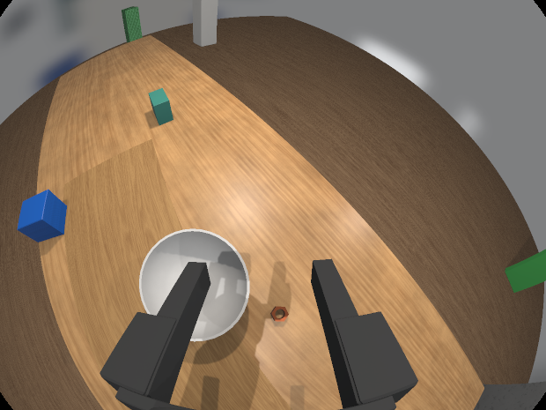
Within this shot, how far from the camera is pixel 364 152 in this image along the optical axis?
144.9 cm

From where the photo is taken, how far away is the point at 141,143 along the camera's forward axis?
0.335m

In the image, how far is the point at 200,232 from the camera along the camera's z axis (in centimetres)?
23.3

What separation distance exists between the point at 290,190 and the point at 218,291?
0.188 metres

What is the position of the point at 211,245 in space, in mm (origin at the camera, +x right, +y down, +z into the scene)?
(-76, 50, 246)

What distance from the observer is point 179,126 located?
0.367 metres

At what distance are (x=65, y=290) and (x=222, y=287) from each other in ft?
0.886

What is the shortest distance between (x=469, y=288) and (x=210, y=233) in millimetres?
1947

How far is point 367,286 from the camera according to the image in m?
0.273

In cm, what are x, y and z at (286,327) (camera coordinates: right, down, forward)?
(1.8, 15.7, 23.3)

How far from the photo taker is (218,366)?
19.5 centimetres

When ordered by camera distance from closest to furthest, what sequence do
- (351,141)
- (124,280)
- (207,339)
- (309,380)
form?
(207,339), (309,380), (124,280), (351,141)

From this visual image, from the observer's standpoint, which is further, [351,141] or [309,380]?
[351,141]

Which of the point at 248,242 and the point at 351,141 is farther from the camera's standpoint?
the point at 351,141

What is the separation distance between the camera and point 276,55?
214.0cm

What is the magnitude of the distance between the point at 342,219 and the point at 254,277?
0.546 ft

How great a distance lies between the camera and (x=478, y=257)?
3.864ft
